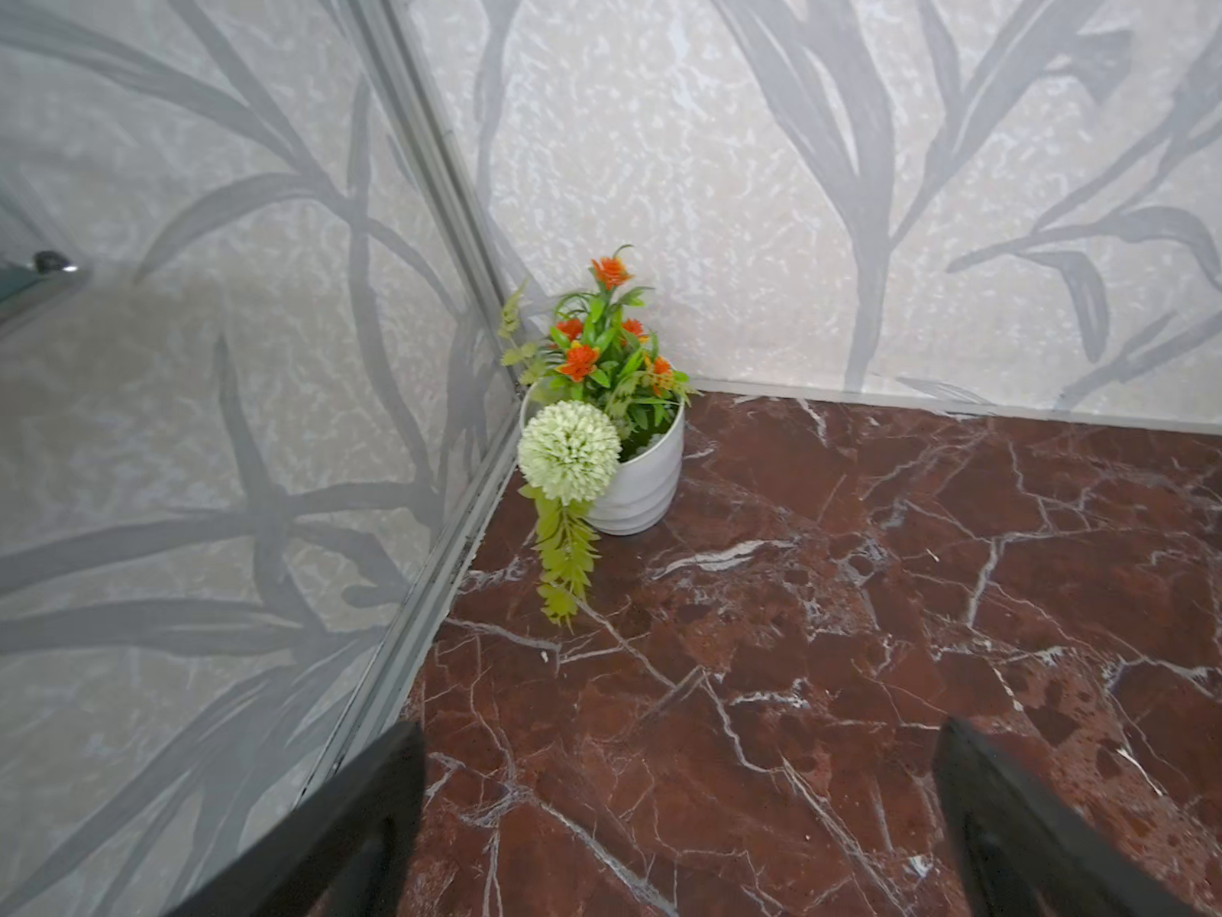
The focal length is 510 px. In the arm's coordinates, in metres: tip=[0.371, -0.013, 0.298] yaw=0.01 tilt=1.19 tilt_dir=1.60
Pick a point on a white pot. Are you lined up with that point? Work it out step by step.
White pot: at (636, 498)
Spot straight below the gripper: (708, 876)
Offset right in the image ≈ -0.045 m
Offset up in the image ≈ 0.216 m
Image right, in the arm's axes = (cos(yaw), sin(yaw)) = (cos(0.01), sin(0.01)) = (1.000, 0.010)
Image up, in the arm's axes = (-sin(yaw), cos(yaw)) = (-0.010, 1.000)
Move = offset right × image right + offset up × image up = -0.045 × (1.000, 0.010) + 0.216 × (-0.010, 1.000) = (-0.047, 0.216) m
Target = tip + move = (0.371, -0.013) + (-0.047, 0.216) = (0.324, 0.203) m
Distance to move = √((-0.047)² + 0.216²) = 0.221 m
Lined up (within 0.02 m)? 0.221 ≥ 0.02, so no
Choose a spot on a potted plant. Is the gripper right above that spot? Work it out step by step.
Potted plant: at (600, 447)
Spot straight below the gripper: (708, 876)
Offset right in the image ≈ -0.056 m
Offset up in the image ≈ 0.193 m
Image right, in the arm's axes = (cos(yaw), sin(yaw)) = (cos(0.01), sin(0.01)) = (1.000, 0.010)
Image up, in the arm's axes = (-sin(yaw), cos(yaw)) = (-0.010, 1.000)
Move = offset right × image right + offset up × image up = -0.056 × (1.000, 0.010) + 0.193 × (-0.010, 1.000) = (-0.058, 0.192) m
Target = tip + move = (0.371, -0.013) + (-0.058, 0.192) = (0.313, 0.179) m
Distance to move = √((-0.058)² + 0.192²) = 0.201 m
Lined up (within 0.02 m)? 0.201 ≥ 0.02, so no
